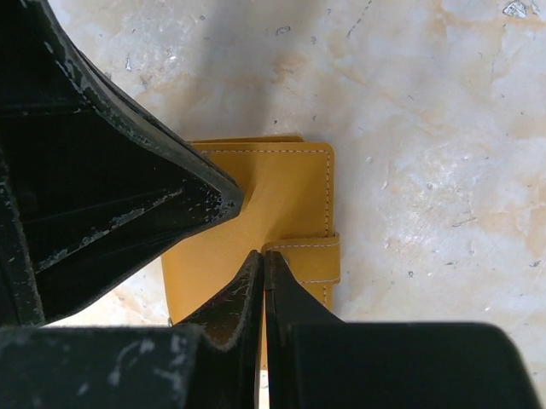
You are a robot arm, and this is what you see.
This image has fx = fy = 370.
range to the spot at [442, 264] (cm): 16.1
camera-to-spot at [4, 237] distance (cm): 7.3
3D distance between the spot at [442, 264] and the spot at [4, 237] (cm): 15.7
